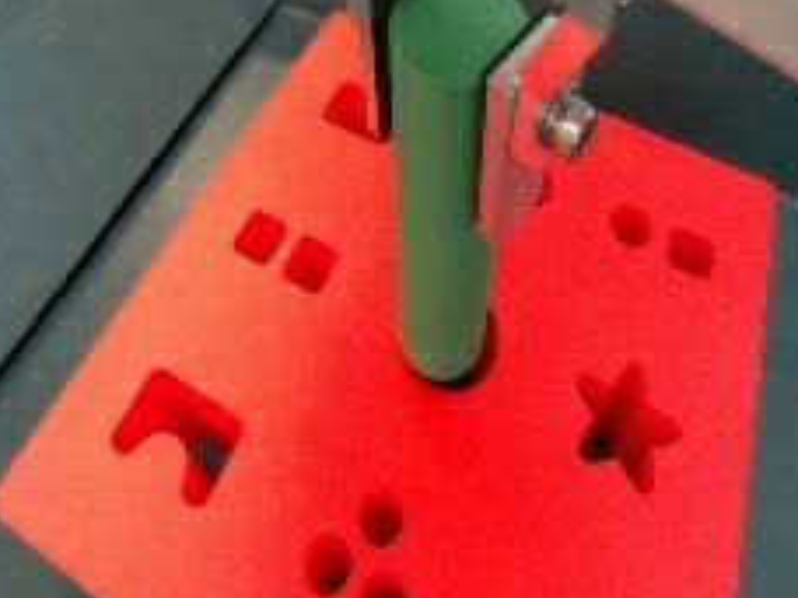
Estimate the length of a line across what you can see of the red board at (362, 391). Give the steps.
Actual span ~ 22.8 cm
Edges: (128, 301), (739, 536)
Apparent span = sqrt((739 - 128)**2 + (536 - 301)**2) = 655 px
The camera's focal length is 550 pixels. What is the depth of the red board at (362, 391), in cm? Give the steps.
Depth = focal length * actual span / apparent span = 550 * 22.8 / 655 = 19.1 cm
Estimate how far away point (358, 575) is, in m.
0.169
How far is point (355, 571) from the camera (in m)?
0.170
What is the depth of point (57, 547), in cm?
17.2
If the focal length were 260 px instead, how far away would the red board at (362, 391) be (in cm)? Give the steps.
Depth = focal length * actual span / apparent span = 260 * 22.8 / 655 = 9.1 cm
